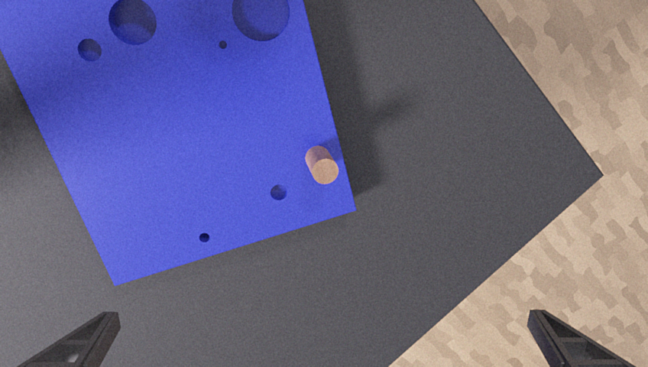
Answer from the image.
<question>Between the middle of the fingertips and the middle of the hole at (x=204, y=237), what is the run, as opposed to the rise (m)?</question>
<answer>0.08</answer>
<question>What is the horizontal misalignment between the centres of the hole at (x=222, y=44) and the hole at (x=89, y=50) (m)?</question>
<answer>0.07</answer>
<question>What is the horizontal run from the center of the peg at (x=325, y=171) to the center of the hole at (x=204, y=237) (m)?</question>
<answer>0.09</answer>
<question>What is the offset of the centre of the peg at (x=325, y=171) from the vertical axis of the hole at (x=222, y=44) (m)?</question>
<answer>0.09</answer>
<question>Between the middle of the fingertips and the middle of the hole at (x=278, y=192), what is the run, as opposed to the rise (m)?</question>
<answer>0.04</answer>
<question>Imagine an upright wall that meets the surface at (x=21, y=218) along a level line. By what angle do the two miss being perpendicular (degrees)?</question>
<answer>0</answer>
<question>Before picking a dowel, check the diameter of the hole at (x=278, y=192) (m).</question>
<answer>0.01</answer>
